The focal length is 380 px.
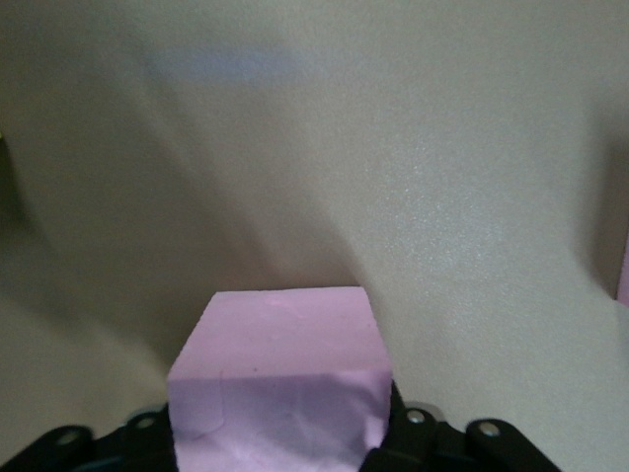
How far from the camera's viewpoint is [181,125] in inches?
5.66

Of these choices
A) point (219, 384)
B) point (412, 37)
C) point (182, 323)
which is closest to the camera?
point (219, 384)

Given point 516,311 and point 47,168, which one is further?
point 516,311

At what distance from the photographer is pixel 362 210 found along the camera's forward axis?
155 mm

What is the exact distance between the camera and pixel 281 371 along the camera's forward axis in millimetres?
105

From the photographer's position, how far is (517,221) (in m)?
0.159

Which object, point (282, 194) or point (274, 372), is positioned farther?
point (282, 194)

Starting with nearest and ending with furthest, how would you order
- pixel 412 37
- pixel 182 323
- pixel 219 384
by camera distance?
1. pixel 219 384
2. pixel 412 37
3. pixel 182 323

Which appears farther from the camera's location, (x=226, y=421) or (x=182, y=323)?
(x=182, y=323)

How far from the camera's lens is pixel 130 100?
0.462 ft

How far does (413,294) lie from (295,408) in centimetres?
7.9

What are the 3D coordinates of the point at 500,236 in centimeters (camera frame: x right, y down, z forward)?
(7.8, 0.0, 16.0)

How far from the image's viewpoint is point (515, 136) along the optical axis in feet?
0.493

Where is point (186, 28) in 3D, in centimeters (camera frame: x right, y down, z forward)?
(-4.6, -7.4, 13.6)

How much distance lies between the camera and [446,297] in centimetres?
16.6

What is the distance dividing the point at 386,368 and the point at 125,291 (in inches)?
4.44

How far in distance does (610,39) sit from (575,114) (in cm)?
2.8

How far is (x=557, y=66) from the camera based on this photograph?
144 mm

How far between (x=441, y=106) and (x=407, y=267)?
0.066m

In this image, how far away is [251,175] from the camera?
5.89 inches

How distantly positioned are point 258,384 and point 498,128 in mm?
129

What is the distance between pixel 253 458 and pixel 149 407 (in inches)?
3.42

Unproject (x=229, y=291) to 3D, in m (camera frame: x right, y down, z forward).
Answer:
(-0.036, 0.023, 0.161)
